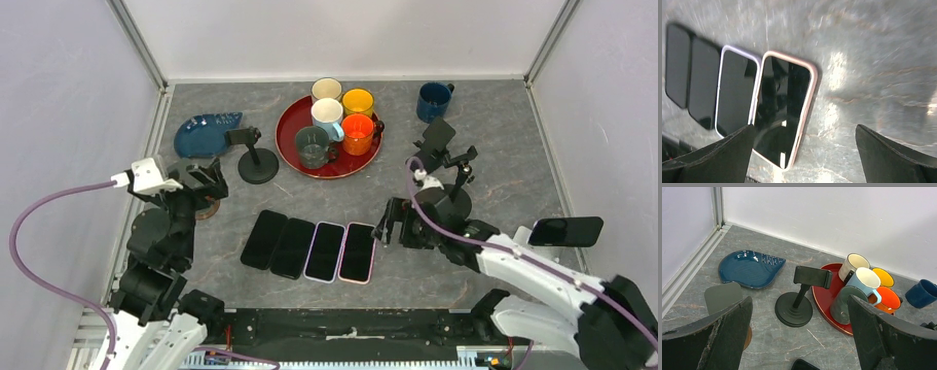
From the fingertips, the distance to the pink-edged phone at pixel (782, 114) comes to 3.2 inches.
